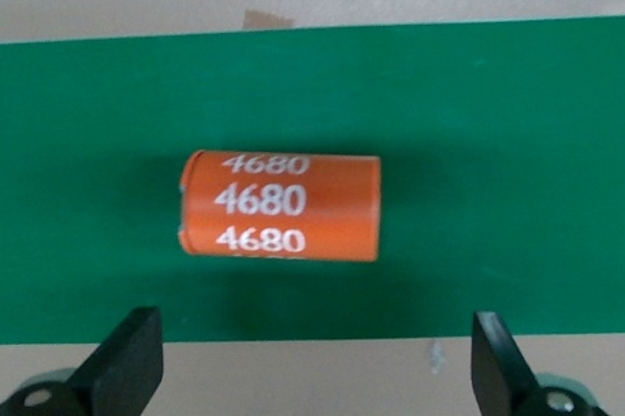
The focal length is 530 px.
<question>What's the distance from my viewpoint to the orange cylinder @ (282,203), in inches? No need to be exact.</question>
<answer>8 inches</answer>
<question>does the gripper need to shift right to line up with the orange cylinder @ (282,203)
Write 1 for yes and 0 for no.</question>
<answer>0</answer>
